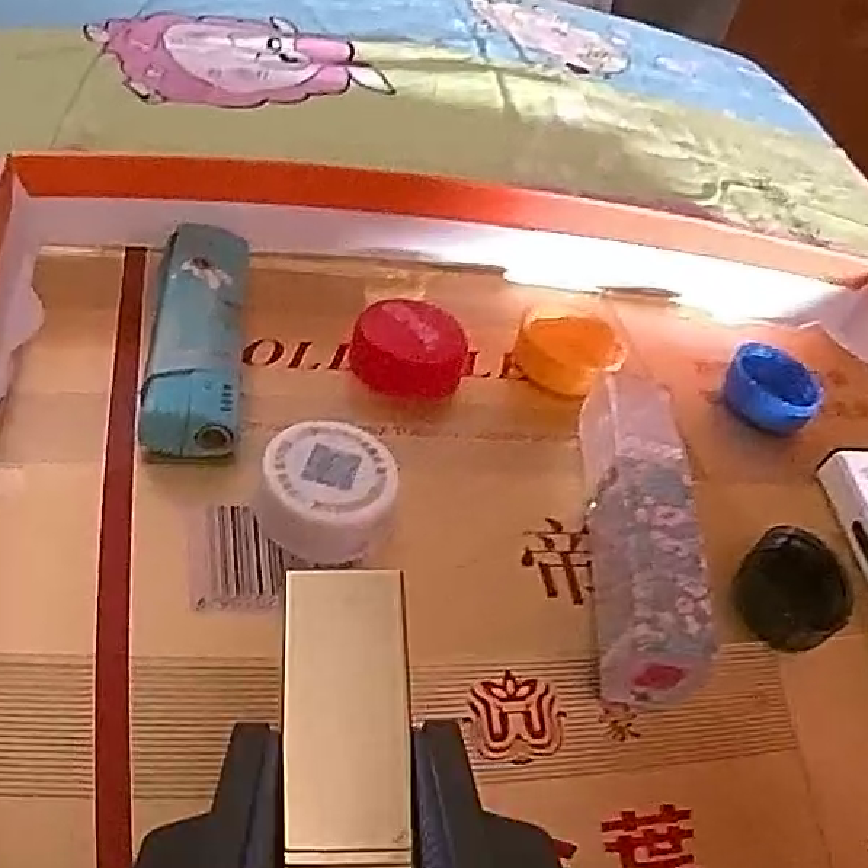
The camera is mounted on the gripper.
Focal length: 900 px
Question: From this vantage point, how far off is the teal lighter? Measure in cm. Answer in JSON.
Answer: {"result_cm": 21.8}

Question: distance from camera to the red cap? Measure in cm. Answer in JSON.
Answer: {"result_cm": 21.9}

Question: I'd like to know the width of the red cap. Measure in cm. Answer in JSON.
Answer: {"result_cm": 2.9}

